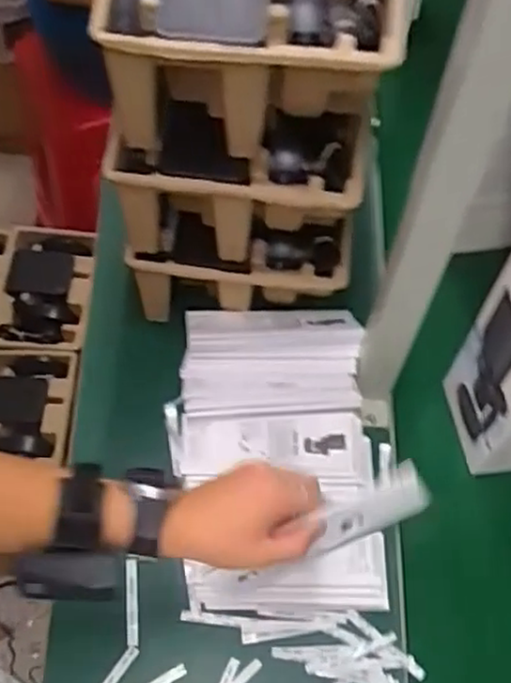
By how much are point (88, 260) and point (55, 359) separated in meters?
0.186

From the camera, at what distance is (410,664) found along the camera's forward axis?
1.985 ft

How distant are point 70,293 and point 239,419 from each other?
51.9cm

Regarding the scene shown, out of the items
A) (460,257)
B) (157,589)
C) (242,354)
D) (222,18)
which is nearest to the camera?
(222,18)

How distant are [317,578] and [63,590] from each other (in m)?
0.282

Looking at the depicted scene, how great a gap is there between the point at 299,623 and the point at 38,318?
26.11 inches

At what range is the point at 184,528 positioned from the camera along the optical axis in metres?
0.475

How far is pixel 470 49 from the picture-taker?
0.509 m

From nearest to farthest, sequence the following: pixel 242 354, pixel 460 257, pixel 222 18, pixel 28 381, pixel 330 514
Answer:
pixel 330 514
pixel 222 18
pixel 242 354
pixel 460 257
pixel 28 381

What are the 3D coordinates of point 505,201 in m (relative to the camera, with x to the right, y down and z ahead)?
(0.274, -0.140, 0.846)

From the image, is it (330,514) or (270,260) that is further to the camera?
(270,260)

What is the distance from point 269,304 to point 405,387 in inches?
10.21

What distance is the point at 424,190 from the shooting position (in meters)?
0.586

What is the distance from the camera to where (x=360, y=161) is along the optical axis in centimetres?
67.3

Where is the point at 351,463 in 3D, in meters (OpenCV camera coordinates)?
(0.098, 0.126, 0.702)

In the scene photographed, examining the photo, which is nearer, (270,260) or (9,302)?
(270,260)

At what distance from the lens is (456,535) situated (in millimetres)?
917

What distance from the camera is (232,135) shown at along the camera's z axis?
2.097 feet

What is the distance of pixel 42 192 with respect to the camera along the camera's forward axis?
1.987 meters

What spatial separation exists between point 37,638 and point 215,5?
115.6 centimetres

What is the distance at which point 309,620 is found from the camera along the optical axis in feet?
2.061

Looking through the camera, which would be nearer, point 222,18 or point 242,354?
point 222,18

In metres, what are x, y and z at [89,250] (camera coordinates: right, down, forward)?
(-0.269, -0.133, 1.186)
